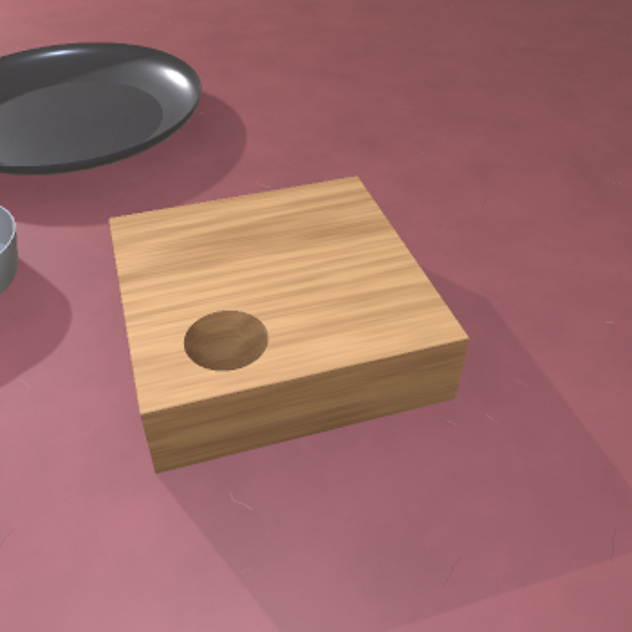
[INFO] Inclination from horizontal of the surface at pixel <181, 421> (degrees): 90
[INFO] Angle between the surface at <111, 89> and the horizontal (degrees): 2
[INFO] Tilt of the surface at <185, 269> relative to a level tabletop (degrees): 0
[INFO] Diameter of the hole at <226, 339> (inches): 2
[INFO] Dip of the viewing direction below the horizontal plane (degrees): 44
